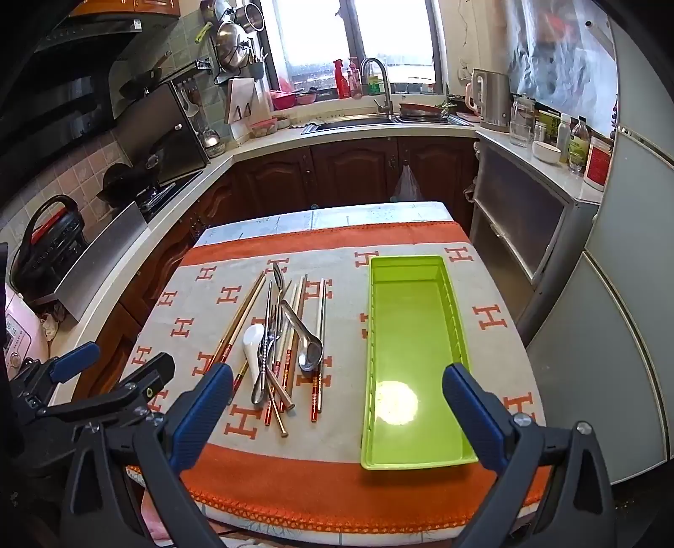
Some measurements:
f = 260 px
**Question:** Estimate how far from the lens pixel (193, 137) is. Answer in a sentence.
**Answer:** Measured from the camera, pixel (193, 137) is 79.4 centimetres away.

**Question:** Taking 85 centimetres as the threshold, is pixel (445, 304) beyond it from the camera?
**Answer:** no

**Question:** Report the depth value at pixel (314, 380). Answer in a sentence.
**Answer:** The distance from the camera to pixel (314, 380) is 31.4 centimetres.

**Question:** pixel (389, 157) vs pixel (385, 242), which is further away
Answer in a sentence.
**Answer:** Of pixel (389, 157) and pixel (385, 242), the one with the larger depth is pixel (389, 157).

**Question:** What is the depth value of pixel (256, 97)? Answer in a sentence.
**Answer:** Pixel (256, 97) lies at roughly 109.5 centimetres from the camera.

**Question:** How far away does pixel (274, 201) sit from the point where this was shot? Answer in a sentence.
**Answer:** The z-distance from the camera to pixel (274, 201) is 113.0 centimetres.

